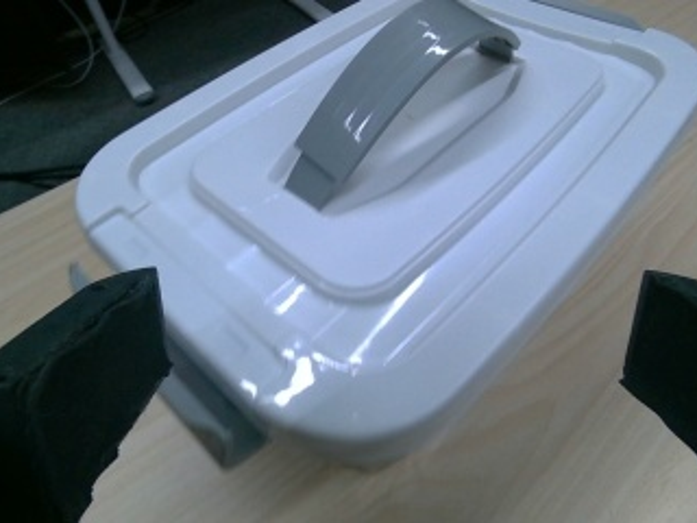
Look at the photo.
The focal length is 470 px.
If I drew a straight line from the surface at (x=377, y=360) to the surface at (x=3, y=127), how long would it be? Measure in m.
1.9
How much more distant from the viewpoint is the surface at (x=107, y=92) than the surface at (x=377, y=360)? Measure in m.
1.5
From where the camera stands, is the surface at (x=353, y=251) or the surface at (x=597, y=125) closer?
surface at (x=353, y=251)
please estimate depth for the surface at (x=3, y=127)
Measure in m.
1.5
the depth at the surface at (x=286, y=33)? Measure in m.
1.8
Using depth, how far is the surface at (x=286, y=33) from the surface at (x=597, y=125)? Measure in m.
1.8
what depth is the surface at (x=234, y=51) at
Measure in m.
1.7
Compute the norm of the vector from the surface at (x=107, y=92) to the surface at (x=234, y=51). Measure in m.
0.5
